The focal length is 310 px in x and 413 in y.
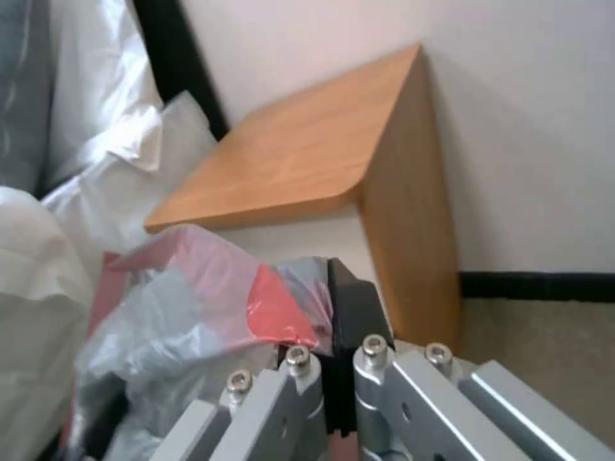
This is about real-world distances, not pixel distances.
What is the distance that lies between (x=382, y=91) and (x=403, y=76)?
1.32 inches

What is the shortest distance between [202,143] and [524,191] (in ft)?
2.134

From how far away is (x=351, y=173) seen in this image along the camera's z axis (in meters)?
0.304

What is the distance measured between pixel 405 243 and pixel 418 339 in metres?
0.106

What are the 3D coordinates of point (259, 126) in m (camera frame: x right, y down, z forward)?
(-0.091, -0.152, 0.586)

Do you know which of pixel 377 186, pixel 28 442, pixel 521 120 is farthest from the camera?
pixel 521 120

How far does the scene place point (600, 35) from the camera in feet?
1.325

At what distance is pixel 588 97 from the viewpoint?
0.439m

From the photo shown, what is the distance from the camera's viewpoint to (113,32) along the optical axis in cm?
59.1

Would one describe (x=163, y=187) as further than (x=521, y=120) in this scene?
Yes

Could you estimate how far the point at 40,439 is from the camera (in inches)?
16.41

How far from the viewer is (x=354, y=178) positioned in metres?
0.296

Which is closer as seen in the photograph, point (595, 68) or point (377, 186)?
point (377, 186)

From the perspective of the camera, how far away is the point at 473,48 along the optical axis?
47.4 centimetres

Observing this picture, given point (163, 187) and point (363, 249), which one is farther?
point (163, 187)

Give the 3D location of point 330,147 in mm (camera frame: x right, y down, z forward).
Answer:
(26, -77, 371)

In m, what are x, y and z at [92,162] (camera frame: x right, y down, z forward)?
(-0.401, -0.100, 0.573)

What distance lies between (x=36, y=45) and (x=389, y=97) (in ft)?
1.978

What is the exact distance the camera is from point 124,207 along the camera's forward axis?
21.66 inches

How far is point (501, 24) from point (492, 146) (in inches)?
5.82

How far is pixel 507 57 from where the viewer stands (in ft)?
1.508

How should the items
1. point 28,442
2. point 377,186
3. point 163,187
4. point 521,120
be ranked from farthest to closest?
point 163,187 > point 521,120 > point 28,442 > point 377,186

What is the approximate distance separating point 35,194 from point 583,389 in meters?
0.985
